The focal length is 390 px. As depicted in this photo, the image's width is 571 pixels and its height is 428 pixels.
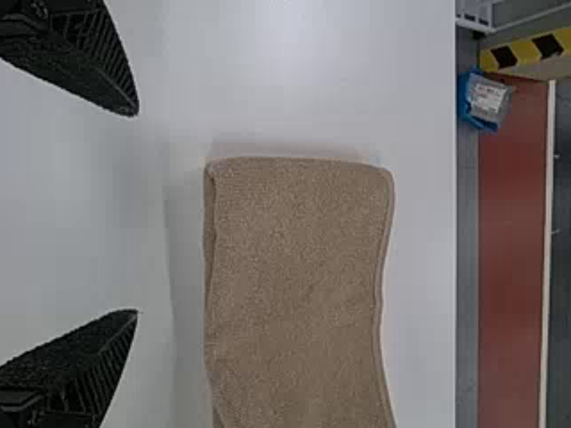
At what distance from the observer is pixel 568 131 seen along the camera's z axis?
2.689 meters

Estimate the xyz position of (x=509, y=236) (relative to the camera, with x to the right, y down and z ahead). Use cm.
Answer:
(134.0, 13.4, 227.9)

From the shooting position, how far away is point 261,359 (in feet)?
1.023

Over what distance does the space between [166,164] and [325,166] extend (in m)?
0.129

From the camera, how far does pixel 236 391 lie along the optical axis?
0.300 m

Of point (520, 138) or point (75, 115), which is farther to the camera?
point (520, 138)

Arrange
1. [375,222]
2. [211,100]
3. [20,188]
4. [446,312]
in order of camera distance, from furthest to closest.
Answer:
[446,312]
[375,222]
[211,100]
[20,188]

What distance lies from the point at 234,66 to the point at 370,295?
0.232 meters

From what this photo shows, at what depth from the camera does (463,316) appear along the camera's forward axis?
2.032m

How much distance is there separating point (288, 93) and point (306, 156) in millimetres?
54

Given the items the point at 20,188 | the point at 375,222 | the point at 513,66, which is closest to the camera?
the point at 20,188

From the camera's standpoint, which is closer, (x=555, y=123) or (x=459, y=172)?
(x=459, y=172)

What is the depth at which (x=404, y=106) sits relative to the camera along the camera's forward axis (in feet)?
1.317

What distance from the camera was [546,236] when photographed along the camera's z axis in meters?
2.591

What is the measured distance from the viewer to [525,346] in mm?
2504

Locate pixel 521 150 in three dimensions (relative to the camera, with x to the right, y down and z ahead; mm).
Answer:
(1431, -383, 2299)

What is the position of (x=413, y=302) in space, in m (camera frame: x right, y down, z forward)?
(0.144, 0.099, 0.432)

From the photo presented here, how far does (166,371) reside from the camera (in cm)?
27.6

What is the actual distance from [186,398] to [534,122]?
2.749 metres

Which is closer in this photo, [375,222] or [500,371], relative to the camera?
[375,222]

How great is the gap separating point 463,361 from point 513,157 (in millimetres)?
1205

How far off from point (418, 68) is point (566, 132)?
295.3 centimetres

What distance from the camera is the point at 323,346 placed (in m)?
0.344
